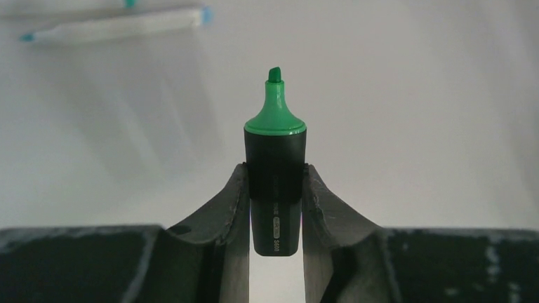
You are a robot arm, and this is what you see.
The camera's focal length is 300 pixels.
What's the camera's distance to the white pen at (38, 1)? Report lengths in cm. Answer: The camera is 17.7 cm from the white pen at (38, 1).
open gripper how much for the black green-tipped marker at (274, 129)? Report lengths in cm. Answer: Just about 2.6 cm.
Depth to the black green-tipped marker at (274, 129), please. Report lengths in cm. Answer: Depth: 12.6 cm.
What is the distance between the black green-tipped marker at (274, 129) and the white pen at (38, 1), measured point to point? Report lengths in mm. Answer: About 168 mm.
